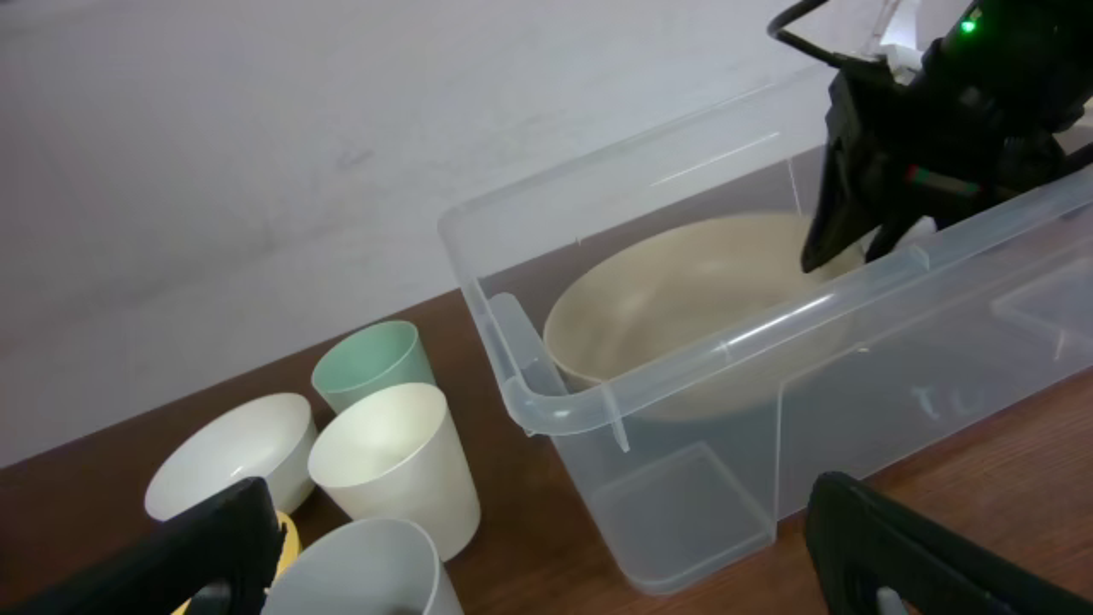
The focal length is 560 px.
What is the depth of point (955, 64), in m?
0.22
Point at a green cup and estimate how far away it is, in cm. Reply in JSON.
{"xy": [369, 356], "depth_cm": 40.1}
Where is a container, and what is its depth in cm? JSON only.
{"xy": [958, 316], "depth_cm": 23.5}
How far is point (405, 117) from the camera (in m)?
0.55
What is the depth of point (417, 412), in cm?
32.3
